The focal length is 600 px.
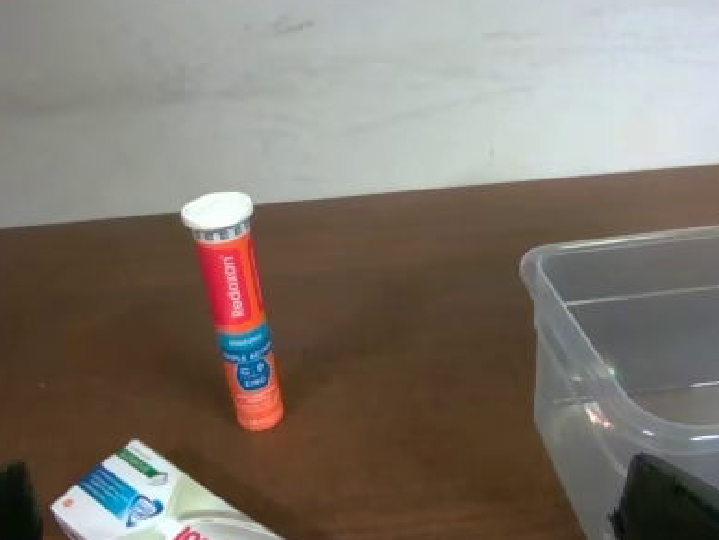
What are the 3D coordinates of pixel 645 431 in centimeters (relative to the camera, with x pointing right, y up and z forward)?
(9.2, -5.2, 19.5)

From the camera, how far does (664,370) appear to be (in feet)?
1.11

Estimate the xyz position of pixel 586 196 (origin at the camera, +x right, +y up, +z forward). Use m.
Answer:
(0.214, 0.069, 0.577)

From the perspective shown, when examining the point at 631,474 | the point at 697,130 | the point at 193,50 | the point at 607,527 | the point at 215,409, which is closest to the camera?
the point at 631,474

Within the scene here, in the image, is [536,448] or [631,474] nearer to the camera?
[631,474]

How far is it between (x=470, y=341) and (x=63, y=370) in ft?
0.91

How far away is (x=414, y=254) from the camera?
0.51m

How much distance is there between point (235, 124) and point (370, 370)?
12.50 inches

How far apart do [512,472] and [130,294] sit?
33.1 centimetres

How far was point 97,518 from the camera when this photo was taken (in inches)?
10.33

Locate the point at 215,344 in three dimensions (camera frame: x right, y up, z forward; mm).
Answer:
(-101, -52, 416)

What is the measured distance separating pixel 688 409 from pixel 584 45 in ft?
1.20

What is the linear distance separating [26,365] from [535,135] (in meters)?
0.49

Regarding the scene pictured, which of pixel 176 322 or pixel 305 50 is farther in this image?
pixel 305 50

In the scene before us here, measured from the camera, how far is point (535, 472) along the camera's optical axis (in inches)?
11.90

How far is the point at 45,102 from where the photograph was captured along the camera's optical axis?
0.57 metres

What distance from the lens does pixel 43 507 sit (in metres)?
0.30

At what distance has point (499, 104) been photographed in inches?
23.05

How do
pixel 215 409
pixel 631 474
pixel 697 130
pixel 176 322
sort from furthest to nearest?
pixel 697 130 > pixel 176 322 > pixel 215 409 > pixel 631 474

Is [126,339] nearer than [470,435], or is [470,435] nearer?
[470,435]

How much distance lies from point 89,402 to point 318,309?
6.60 inches

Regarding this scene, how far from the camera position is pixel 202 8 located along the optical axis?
1.751 feet

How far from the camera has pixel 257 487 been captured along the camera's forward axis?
30.5 centimetres
